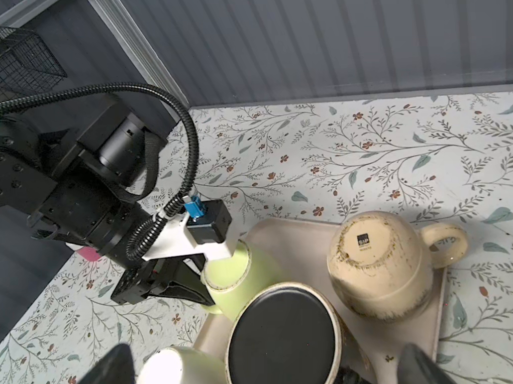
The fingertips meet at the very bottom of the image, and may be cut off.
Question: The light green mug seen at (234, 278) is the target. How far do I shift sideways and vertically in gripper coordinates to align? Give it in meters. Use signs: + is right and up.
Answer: -0.036, -0.151

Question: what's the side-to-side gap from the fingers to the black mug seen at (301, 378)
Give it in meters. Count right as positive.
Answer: 0.022

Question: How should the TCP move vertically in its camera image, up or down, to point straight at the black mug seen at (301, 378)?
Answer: down

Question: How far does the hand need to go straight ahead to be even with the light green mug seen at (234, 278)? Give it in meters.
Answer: 0.194

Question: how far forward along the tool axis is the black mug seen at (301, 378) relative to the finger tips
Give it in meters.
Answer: 0.092

